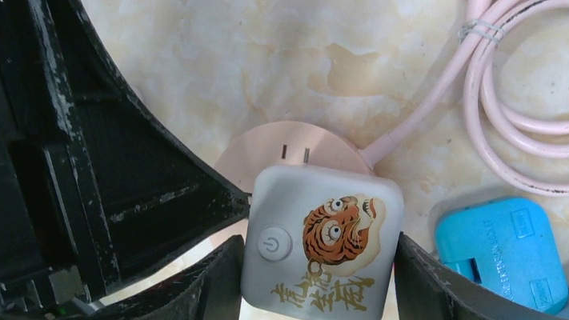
As the wrist camera sees it, which direction, left or right, brings the gripper toward contact with the blue plug at 503,252?
=> right
Trading the positions of the round pink socket at 267,152 and the blue plug at 503,252, which of them, the blue plug at 503,252 or the round pink socket at 267,152, moves to the right?
=> the round pink socket
